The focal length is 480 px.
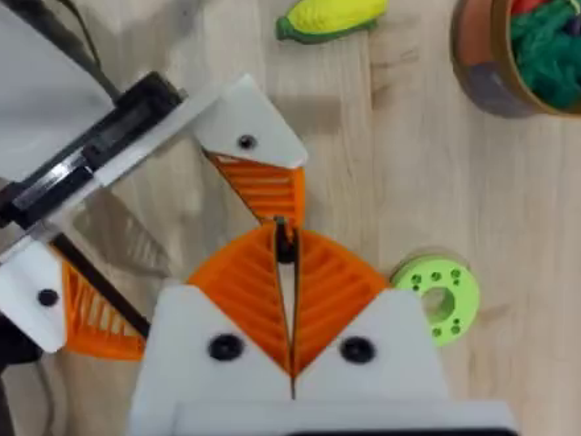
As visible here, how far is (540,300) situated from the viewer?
1.648ft

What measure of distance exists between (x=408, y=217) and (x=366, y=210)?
4.2 centimetres

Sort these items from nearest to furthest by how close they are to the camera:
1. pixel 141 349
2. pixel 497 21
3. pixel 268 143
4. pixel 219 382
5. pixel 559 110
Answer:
pixel 219 382 → pixel 268 143 → pixel 141 349 → pixel 497 21 → pixel 559 110

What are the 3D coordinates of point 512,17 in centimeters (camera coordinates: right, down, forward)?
(16.3, -14.7, 35.7)

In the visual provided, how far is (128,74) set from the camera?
39.3 centimetres

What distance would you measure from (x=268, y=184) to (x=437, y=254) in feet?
0.891

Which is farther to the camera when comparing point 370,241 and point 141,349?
point 370,241

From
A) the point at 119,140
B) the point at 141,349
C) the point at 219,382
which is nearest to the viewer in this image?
the point at 219,382

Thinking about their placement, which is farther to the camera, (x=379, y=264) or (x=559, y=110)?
(x=379, y=264)

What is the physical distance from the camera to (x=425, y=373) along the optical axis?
0.126 metres

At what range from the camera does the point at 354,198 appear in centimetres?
44.6

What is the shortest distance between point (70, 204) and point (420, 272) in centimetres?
31.6

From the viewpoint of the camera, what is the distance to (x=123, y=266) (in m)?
0.428

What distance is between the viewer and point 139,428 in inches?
4.37

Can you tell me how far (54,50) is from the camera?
174 mm

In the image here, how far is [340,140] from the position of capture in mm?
432

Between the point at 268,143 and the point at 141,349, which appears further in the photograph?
the point at 141,349

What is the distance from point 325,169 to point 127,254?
0.631 feet

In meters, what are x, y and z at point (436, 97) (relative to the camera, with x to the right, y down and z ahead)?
(0.131, -0.109, 0.437)

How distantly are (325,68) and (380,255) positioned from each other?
0.181 metres

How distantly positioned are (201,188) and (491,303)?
1.023 ft

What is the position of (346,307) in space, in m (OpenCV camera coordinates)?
(0.018, 0.029, 0.159)

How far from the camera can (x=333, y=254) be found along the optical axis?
178 millimetres
